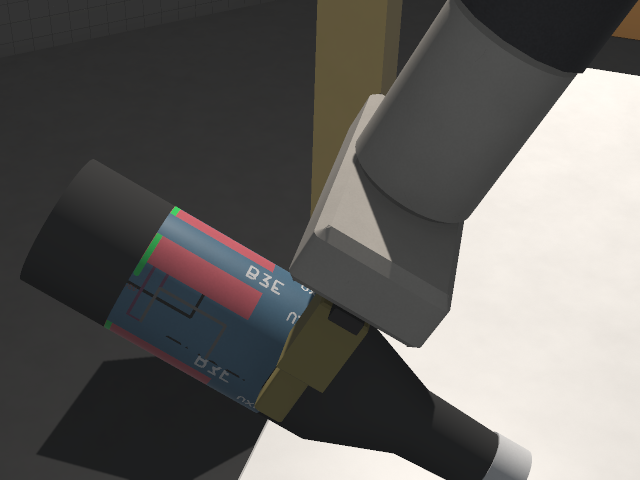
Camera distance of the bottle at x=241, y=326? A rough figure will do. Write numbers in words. Forty-two centimetres
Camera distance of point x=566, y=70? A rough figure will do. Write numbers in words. Thirty-five centimetres
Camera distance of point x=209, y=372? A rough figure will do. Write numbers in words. Forty-three centimetres
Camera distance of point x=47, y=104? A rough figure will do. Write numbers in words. Two hundred sixty-nine centimetres
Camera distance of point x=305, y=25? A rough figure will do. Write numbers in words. Three hundred sixteen centimetres
